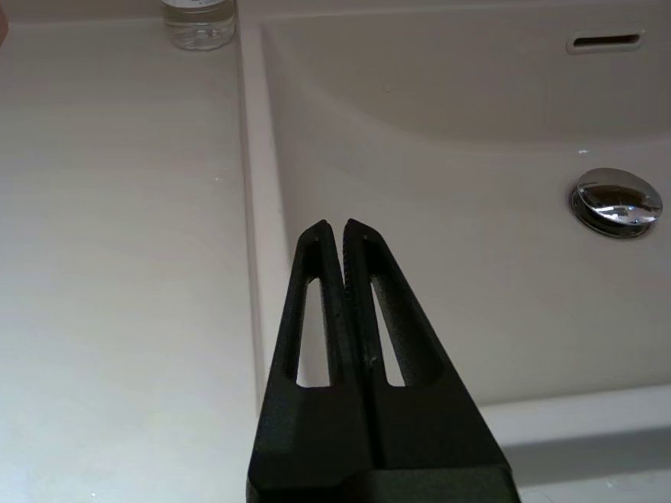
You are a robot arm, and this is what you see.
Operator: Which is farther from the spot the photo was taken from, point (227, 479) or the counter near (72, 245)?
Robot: The counter near (72, 245).
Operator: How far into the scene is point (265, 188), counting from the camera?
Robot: 29.2 centimeters.
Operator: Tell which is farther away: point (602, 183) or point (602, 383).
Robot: Point (602, 183).
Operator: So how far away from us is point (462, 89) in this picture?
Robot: 43.6 centimeters.
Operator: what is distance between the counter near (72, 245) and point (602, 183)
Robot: 41.4 centimeters.
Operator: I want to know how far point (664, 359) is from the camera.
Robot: 32.5 centimeters.
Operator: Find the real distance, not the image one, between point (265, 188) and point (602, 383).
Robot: 23.6 centimeters.
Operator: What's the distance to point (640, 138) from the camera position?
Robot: 46.5 centimeters.
